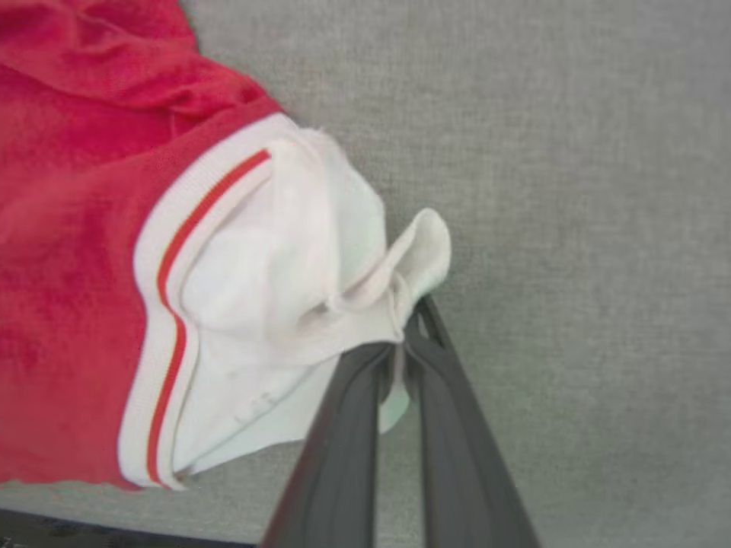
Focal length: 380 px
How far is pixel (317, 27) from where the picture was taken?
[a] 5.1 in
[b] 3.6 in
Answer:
[a]
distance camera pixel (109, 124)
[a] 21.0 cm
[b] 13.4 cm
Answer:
[b]
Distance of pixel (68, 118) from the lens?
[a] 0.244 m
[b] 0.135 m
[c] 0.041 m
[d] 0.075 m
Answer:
[b]
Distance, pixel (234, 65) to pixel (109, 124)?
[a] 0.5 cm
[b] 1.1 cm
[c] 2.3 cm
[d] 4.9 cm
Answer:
[d]
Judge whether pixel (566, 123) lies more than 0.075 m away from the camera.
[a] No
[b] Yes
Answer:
[b]
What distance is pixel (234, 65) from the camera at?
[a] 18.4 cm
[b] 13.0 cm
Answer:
[b]
